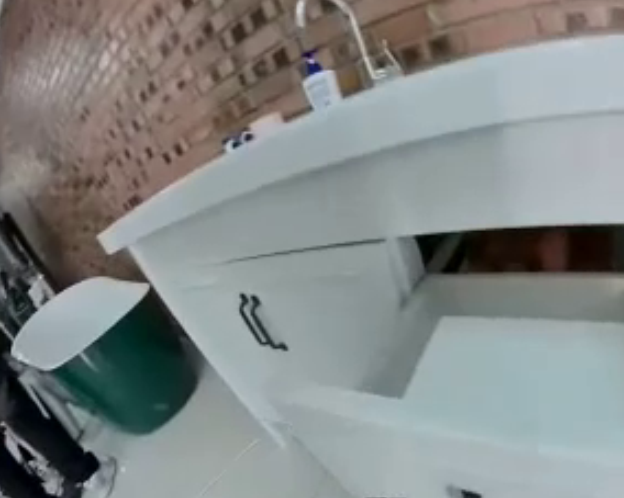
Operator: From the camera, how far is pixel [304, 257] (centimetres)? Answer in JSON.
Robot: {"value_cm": 45.8}
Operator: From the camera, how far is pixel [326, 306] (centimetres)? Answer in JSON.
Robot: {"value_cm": 48.0}
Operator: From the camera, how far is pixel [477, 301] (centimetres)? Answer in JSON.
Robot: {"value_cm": 34.5}
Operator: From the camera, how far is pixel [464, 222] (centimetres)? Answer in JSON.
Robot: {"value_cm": 30.2}
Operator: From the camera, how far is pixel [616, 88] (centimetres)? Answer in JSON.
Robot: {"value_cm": 16.1}
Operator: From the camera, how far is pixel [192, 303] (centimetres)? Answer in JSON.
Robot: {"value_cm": 73.3}
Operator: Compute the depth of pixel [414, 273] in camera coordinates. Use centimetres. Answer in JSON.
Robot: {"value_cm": 39.9}
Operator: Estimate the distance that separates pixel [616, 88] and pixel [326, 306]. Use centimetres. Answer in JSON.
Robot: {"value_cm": 41.3}
